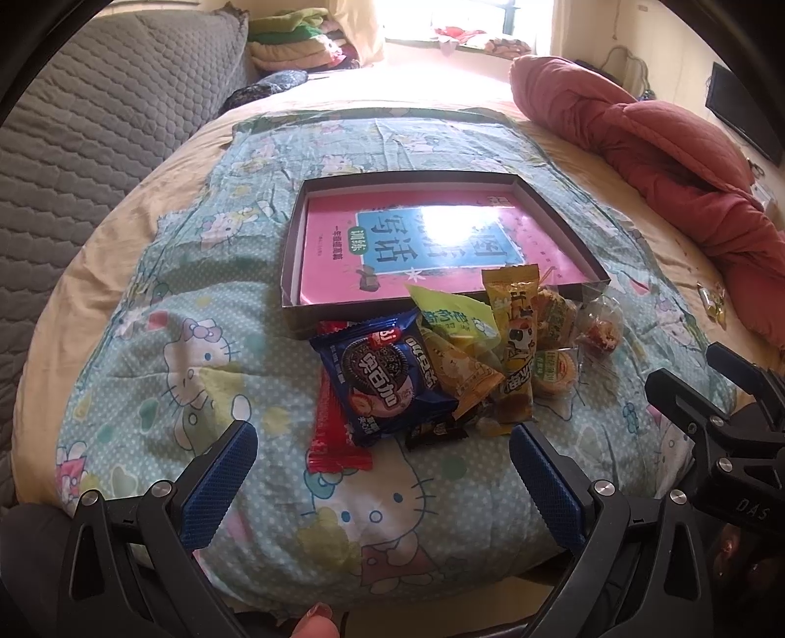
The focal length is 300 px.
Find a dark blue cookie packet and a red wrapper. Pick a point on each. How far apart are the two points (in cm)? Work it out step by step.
Dark blue cookie packet: at (382, 375), depth: about 17.1 cm
Red wrapper: at (331, 453), depth: about 17.6 cm
Difference across the image: about 6.0 cm
Depth difference = 17.6 - 17.1 = 0.5 cm
Distance = sqrt(difference across the image^2 + depth difference^2) = sqrt(6.0^2 + 0.5^2) = 6.0 cm
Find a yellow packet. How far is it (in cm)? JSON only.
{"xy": [510, 286], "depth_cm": 18.4}
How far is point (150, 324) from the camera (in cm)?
22.6
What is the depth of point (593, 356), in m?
0.223
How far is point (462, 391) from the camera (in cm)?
17.6
